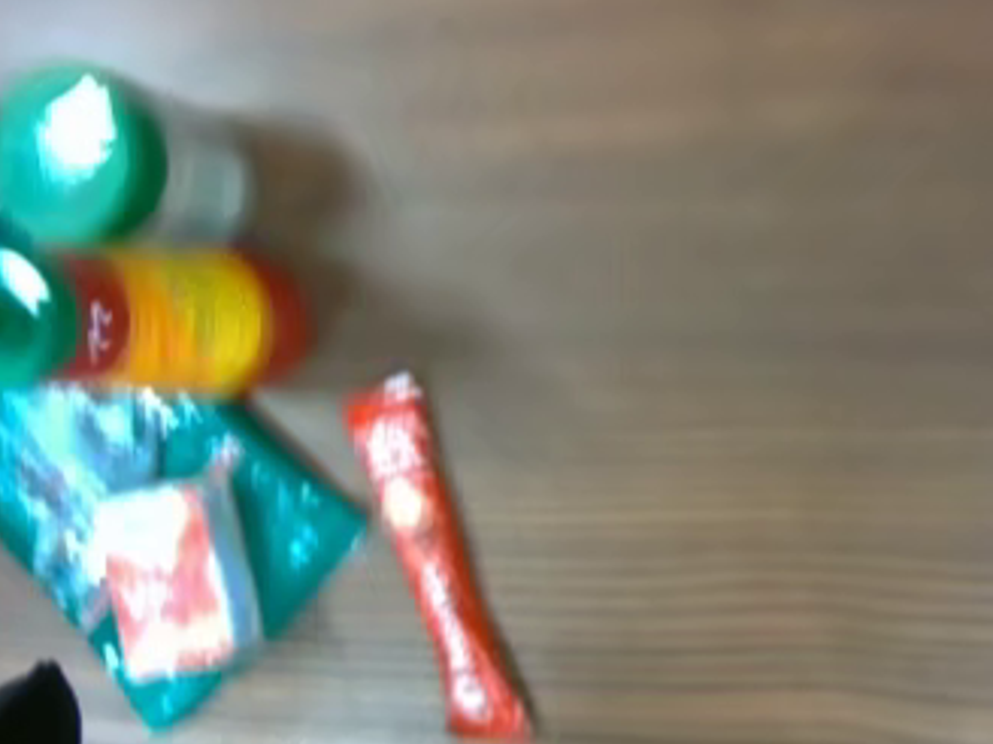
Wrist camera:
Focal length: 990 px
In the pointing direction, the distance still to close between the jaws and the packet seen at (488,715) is 236 mm.
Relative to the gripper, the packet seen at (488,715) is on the left.
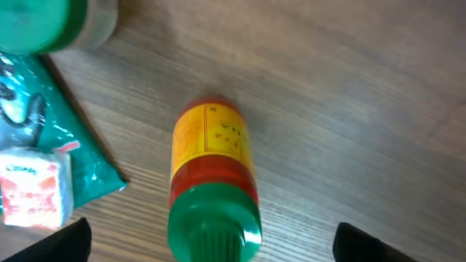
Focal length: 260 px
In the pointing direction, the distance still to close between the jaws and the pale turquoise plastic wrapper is 143 mm.
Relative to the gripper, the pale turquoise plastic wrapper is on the left.
